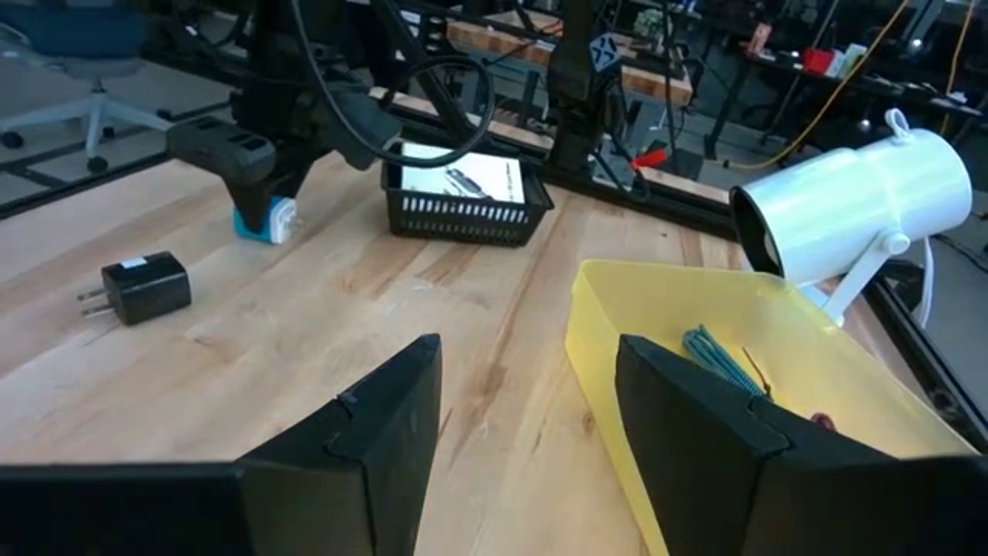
Of the two sideways gaps around the black plug, is the gap to the left border the smaller one?
A) no B) yes
Answer: B
Which direction, right or left, do you sweep the black plug to get it farther from the gripper, as the camera sees it?
A) right B) left
Answer: B
